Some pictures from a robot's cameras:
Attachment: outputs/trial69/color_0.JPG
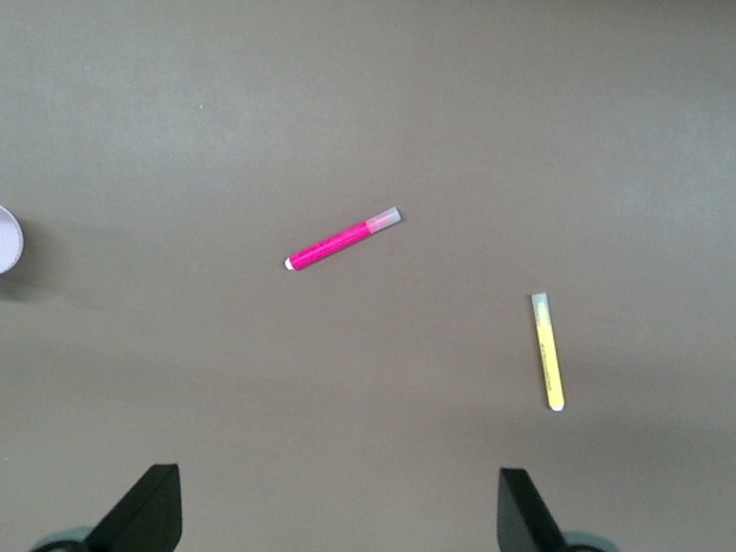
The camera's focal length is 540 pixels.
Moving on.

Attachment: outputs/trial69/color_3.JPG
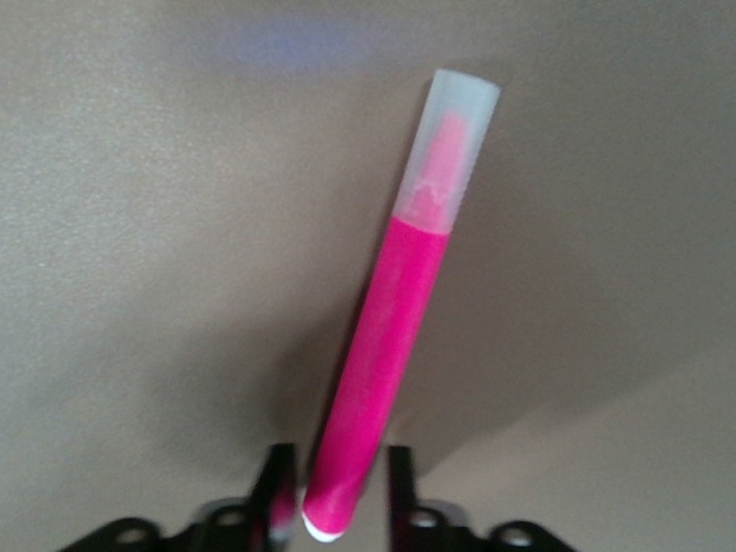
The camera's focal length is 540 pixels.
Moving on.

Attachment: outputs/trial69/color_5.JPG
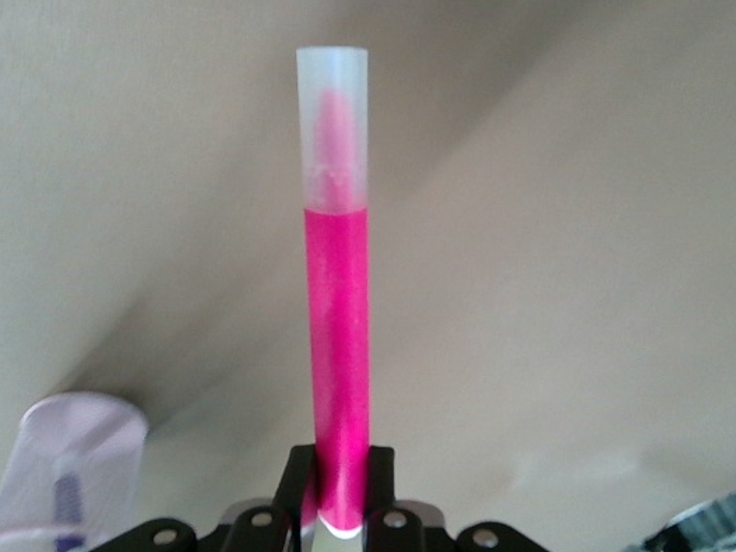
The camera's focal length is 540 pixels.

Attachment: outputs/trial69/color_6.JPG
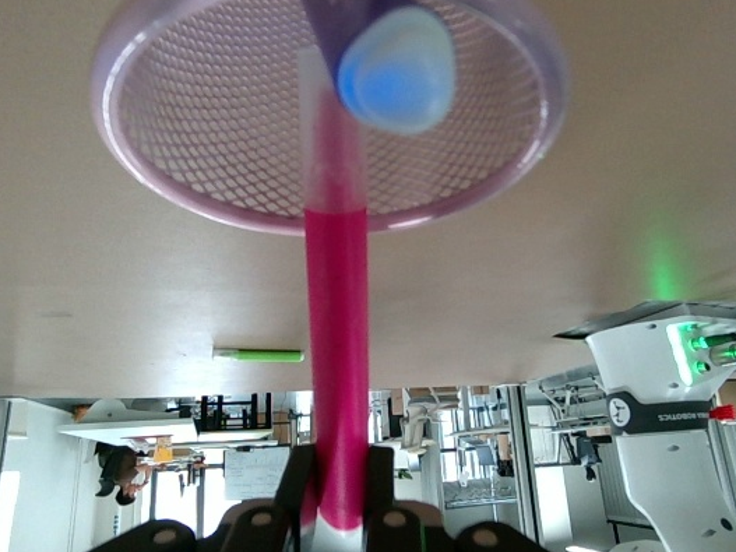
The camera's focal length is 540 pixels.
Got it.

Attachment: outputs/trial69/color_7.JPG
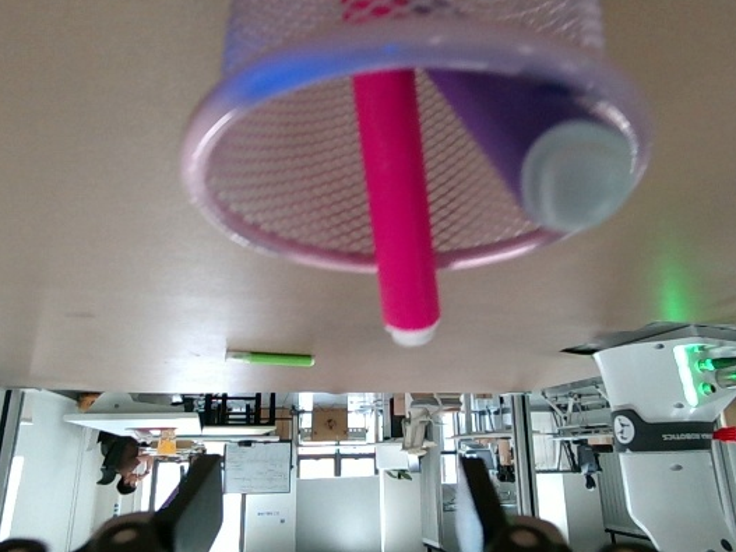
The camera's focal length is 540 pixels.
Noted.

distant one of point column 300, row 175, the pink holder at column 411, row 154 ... point column 300, row 175
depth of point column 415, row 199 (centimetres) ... 13.2
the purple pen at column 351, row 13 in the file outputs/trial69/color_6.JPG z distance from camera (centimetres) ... 8.9
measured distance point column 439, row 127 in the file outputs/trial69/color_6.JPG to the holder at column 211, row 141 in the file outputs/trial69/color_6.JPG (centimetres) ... 5.3
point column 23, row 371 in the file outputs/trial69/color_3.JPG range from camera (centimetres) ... 14.1
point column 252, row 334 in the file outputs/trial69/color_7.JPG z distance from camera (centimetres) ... 67.0
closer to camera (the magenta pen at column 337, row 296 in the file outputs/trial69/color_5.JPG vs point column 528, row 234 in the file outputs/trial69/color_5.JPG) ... magenta pen at column 337, row 296 in the file outputs/trial69/color_5.JPG
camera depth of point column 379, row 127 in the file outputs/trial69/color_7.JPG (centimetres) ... 12.8
